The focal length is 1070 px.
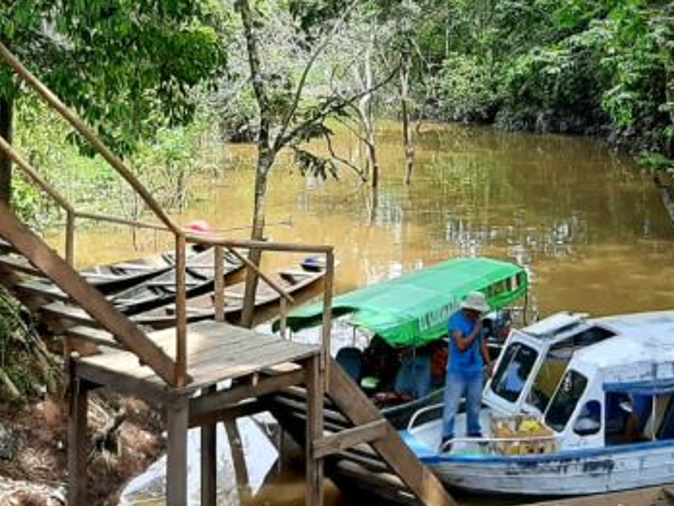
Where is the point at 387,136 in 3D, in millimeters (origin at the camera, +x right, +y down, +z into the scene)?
(2002, -4648, 42204)

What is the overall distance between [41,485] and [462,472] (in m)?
4.29

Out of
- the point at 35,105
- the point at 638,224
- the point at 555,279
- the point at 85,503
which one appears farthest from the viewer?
the point at 638,224

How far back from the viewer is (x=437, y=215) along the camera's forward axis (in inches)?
1059

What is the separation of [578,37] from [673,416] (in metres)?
9.67

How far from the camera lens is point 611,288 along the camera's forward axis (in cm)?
2053

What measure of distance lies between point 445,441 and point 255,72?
6.10 metres

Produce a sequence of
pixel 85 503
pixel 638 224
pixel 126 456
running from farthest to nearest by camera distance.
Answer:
pixel 638 224, pixel 126 456, pixel 85 503

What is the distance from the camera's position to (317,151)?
1456 inches

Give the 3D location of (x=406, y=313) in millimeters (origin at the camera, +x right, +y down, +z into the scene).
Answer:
(809, 685, 12477)

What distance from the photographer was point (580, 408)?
11127mm

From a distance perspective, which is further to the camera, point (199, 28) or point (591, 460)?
point (199, 28)

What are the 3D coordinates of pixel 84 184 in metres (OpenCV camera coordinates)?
(-4.99, -1.38, 21.38)

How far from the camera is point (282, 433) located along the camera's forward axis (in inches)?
524

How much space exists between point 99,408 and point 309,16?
663cm

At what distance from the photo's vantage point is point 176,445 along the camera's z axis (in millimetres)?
8977

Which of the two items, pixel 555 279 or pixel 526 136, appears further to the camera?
pixel 526 136

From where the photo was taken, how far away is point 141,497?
12210 millimetres

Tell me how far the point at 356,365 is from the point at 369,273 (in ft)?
27.3

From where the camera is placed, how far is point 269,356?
9.64 meters

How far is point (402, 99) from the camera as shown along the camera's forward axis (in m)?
27.2

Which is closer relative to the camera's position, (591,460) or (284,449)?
(591,460)

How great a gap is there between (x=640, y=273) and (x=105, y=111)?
12721 mm
